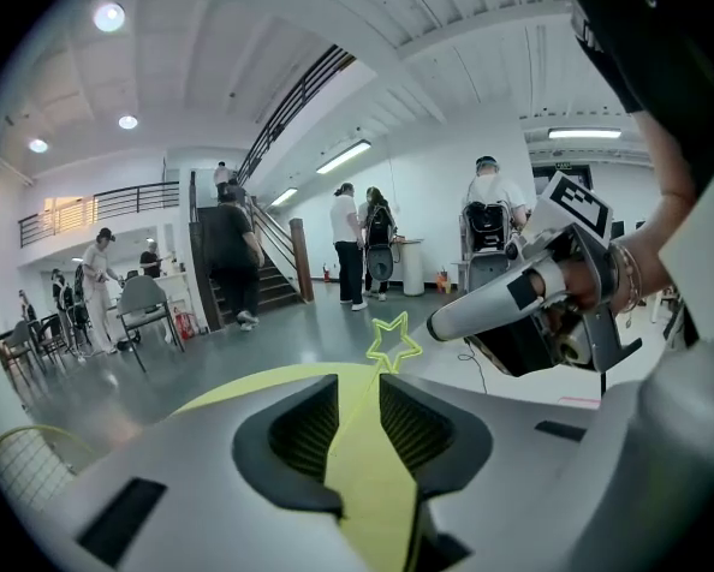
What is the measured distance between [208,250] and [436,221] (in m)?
2.824

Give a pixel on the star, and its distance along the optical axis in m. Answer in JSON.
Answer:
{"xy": [393, 343], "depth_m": 1.336}

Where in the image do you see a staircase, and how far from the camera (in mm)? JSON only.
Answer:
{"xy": [278, 289], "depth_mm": 2743}

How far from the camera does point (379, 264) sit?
221.8cm

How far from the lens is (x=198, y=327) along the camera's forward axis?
1.677 meters

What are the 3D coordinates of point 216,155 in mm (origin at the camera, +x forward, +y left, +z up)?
(4522, 4816, 4483)

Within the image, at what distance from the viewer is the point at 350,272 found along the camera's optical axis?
83.82 inches

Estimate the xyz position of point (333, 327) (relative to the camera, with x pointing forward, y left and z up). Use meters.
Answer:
(1.748, 0.232, -0.409)

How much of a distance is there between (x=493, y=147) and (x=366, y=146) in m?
1.708

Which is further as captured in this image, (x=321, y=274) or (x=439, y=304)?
(x=321, y=274)

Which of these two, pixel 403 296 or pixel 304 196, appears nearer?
pixel 403 296

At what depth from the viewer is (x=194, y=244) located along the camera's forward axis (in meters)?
1.615

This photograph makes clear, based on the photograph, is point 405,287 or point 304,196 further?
point 304,196

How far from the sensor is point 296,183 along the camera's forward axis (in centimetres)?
390.0

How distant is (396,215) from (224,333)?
114.70 inches

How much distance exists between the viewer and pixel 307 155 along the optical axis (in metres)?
2.715

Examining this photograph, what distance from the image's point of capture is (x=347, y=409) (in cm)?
29.5

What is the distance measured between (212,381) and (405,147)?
3.565 m

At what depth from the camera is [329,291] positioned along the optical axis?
10.632 ft
